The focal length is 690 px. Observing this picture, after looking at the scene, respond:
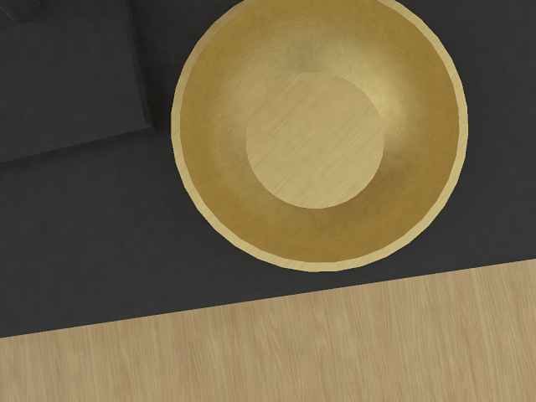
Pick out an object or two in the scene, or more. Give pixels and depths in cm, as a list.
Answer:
- bowl [319, 130]: 26.5 cm

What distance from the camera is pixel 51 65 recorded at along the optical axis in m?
0.26

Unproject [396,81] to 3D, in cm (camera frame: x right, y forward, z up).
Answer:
(4.8, 25.9, 4.5)

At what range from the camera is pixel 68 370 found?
37.00 inches

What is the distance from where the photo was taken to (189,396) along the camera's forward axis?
933 millimetres

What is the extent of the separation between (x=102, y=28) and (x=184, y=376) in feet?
2.44

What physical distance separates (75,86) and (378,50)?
11.4 centimetres

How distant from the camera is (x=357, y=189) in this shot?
0.862 ft

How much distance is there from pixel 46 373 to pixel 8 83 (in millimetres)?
765

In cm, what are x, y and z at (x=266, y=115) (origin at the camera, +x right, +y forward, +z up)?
(0.0, 26.6, 3.3)

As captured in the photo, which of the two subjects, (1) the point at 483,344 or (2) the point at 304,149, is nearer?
(2) the point at 304,149

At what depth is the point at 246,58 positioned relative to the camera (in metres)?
0.26

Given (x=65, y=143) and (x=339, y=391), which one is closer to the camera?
(x=65, y=143)

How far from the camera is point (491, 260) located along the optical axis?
26.3 centimetres

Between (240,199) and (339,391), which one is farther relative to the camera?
(339,391)

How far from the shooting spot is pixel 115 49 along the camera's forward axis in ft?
0.85

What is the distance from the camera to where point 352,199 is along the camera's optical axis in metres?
0.26

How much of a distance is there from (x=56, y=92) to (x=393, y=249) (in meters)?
0.14
